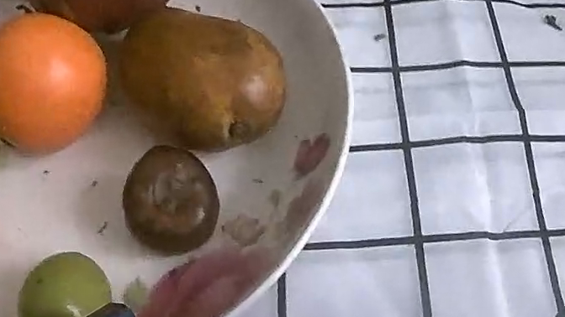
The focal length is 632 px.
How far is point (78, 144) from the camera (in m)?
0.229
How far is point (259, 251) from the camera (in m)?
0.195
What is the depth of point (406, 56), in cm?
25.9
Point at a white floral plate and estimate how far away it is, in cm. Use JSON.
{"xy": [47, 198], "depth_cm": 21.5}
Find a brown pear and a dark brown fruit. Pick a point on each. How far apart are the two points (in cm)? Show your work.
Brown pear: at (202, 77), depth ≈ 20.0 cm
Dark brown fruit: at (171, 199), depth ≈ 19.4 cm
Gap across the image ≈ 4.1 cm
Depth gap = 20.0 - 19.4 = 0.6 cm
Total distance = √(gap across the image² + depth gap²) = √(4.1² + 0.6²) = 4.1 cm
